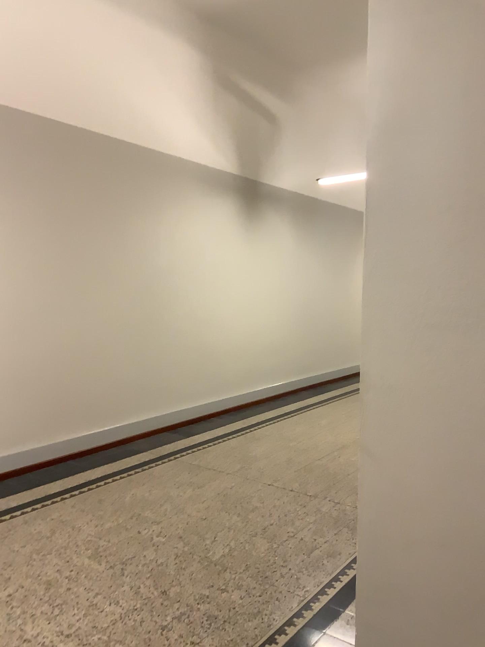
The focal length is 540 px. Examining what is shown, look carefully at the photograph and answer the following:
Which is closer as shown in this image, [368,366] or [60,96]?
[368,366]

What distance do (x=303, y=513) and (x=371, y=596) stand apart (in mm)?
2191

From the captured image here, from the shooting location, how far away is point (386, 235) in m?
1.50

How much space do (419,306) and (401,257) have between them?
0.46ft

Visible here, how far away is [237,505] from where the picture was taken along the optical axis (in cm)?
380

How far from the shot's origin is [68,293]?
15.9ft

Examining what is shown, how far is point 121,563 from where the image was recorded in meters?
2.99

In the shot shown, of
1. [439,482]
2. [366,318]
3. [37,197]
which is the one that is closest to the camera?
[439,482]

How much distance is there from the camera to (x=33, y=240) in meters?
4.52

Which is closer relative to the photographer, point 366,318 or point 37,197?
point 366,318

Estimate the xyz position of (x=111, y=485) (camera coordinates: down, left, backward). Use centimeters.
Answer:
(130, 100, -414)

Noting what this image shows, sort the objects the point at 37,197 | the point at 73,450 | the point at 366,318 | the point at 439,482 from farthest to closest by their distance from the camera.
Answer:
the point at 73,450 > the point at 37,197 > the point at 366,318 > the point at 439,482

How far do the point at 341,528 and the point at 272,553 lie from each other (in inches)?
22.8

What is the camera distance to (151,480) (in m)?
4.26

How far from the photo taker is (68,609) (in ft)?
8.43

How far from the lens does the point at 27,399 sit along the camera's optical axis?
178 inches

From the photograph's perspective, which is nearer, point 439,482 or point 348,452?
point 439,482

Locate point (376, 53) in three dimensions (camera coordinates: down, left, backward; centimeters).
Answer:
(-74, -38, -151)

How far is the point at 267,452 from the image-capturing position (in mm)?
4996

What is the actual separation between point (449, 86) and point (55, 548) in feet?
10.1

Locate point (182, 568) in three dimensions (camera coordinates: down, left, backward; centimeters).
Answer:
(138, 33, -294)

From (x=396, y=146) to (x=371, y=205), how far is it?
17cm

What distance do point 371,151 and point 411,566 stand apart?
45.6 inches
